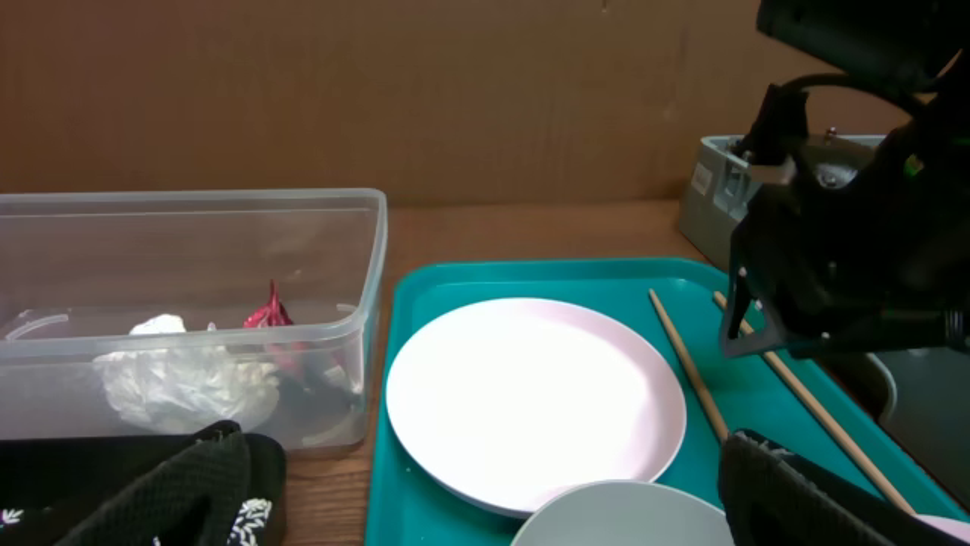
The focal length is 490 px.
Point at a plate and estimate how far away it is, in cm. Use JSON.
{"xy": [537, 408], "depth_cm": 31.7}
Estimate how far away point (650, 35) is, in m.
0.536
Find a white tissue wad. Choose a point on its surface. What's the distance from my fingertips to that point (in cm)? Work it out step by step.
Where the fingertips would meet: pixel (481, 449), depth ≈ 9.5 cm
White tissue wad: pixel (176, 389), depth ≈ 24.4 cm
Forward = object depth - fingertip depth = 24.4 - 9.5 = 14.9 cm
Right of the fingertips ≈ -15.4 cm
Down from the fingertips ≈ 2.3 cm
Straight-line distance = √(forward² + right² + down²) = √(14.9² + (-15.4)² + 2.3²) = 21.6 cm
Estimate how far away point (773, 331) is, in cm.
23.3
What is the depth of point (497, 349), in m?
0.359
